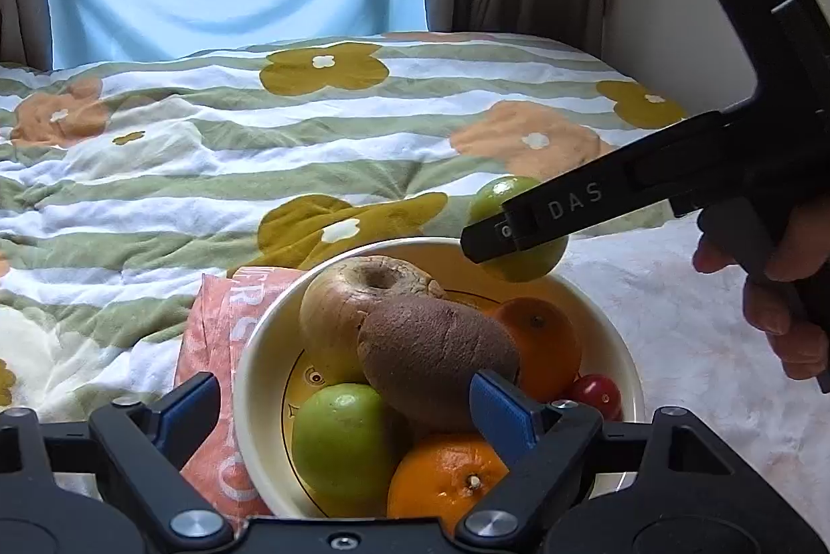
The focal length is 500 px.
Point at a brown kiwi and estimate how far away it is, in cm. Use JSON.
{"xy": [420, 346], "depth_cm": 17.3}
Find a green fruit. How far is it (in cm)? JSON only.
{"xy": [349, 443], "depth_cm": 18.7}
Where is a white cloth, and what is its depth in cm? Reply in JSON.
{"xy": [695, 350], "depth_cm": 26.4}
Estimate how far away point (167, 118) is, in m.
0.861
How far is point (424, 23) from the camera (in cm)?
141.1
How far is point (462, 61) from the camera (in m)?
1.009
